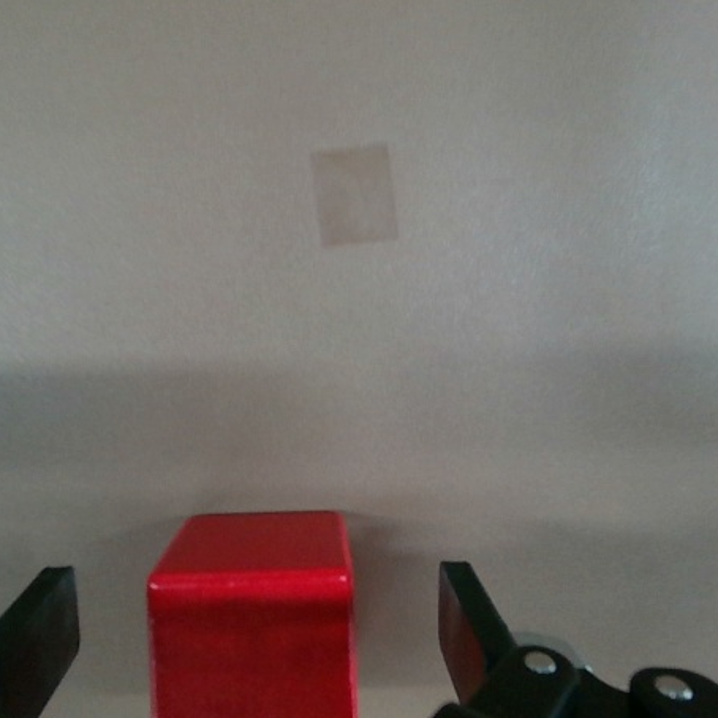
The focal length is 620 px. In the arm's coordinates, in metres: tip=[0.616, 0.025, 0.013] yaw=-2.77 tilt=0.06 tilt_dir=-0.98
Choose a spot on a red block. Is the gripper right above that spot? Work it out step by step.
Red block: at (249, 590)
Spot straight below the gripper: (262, 577)
Offset right in the image: about -0.001 m
Offset up in the image: about 0.006 m, ignoring height (the point only appears below the landing spot because of the viewpoint)
Image right, in the arm's axes = (cos(yaw), sin(yaw)) = (cos(-2.77), sin(-2.77)) = (-0.932, -0.363)
Image up, in the arm's axes = (-sin(yaw), cos(yaw)) = (0.363, -0.932)
Move = offset right * image right + offset up * image up = -0.001 * (-0.932, -0.363) + 0.006 * (0.363, -0.932) = (0.003, -0.005) m
Target = tip + move = (0.616, 0.025) + (0.003, -0.005) = (0.619, 0.020) m
Distance to move = sqrt(0.003^2 + (-0.005)^2) = 0.006 m
Lined up (within 0.02 m)? 0.006 < 0.02, so yes
